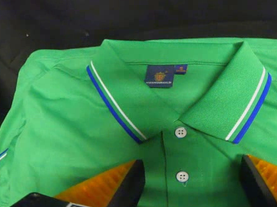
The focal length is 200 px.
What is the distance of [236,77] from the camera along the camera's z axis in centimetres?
18.3

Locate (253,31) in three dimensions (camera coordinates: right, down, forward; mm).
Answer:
(446, -328, 656)

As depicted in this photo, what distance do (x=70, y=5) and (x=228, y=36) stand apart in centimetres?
63.9

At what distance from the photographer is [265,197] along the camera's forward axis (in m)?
0.085

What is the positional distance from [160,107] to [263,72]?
118 millimetres

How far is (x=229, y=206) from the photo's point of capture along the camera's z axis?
0.464 ft

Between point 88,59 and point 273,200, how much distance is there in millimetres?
292

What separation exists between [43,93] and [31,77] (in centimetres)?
6.2

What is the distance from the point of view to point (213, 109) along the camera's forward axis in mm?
183

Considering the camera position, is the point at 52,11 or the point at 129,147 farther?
the point at 52,11

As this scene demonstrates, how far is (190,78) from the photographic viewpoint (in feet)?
0.728

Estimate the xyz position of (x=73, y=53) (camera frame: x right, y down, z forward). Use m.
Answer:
(-0.109, -0.087, 0.309)

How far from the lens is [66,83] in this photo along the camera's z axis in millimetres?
268

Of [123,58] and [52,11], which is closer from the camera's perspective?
[123,58]

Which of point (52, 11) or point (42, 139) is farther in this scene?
point (52, 11)

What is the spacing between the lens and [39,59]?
321 millimetres

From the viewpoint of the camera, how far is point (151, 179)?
7.03 inches

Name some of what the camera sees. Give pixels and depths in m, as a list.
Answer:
- folded polo shirt (188,141): 0.185 m
